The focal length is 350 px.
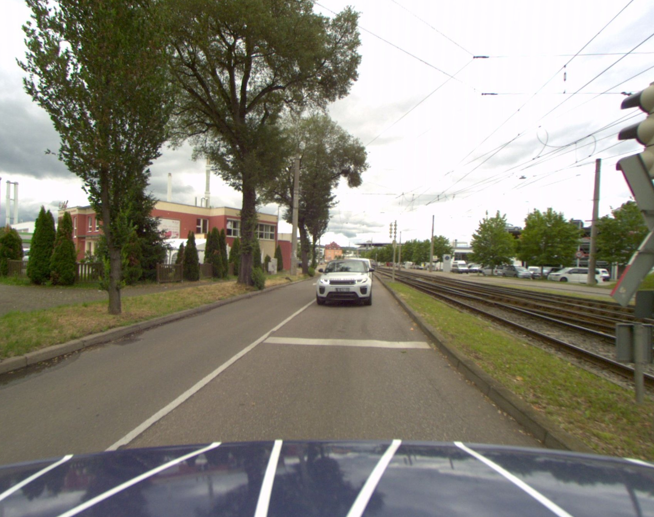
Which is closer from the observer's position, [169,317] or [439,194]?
[169,317]

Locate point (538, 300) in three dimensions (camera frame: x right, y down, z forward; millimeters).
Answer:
(9714, 1957, 17983)

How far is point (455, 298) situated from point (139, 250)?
612 inches

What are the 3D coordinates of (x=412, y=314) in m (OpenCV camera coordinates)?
(2.27, 1.54, 10.07)

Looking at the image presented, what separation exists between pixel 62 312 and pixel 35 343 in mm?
3192

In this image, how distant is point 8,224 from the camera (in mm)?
14994

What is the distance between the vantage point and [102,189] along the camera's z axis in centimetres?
734

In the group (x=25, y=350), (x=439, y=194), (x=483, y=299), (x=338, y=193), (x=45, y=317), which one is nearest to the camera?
(x=25, y=350)

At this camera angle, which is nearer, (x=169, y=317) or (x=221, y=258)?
(x=169, y=317)

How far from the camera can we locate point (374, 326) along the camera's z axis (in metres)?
8.91

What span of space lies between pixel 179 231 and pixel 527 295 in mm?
30270

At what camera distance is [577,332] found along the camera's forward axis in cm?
975

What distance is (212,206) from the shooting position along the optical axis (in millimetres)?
42609

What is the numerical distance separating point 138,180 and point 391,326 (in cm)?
720

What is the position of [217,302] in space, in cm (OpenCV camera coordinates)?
(-402, 158, 1220)

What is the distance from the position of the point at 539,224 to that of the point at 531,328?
122ft

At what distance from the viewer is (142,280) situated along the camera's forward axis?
16935 millimetres

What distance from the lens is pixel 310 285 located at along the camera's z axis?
23.4 metres

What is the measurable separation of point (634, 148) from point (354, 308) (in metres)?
9.38

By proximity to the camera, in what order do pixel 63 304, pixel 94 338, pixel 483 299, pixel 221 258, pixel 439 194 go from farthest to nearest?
1. pixel 439 194
2. pixel 221 258
3. pixel 483 299
4. pixel 63 304
5. pixel 94 338

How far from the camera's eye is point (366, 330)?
324 inches

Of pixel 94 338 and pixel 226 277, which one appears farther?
pixel 226 277

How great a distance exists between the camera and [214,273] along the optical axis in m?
22.5
